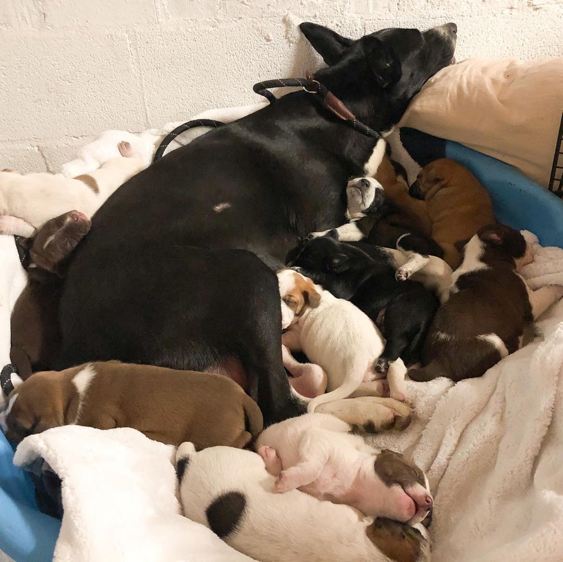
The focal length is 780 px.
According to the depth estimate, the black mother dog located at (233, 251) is 1061mm from the camera.
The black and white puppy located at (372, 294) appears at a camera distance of 1149mm.
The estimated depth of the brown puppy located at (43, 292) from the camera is 1123mm.
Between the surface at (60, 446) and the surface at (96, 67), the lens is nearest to the surface at (60, 446).
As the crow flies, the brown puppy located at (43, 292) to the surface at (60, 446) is 304mm.
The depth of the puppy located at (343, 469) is 916mm.
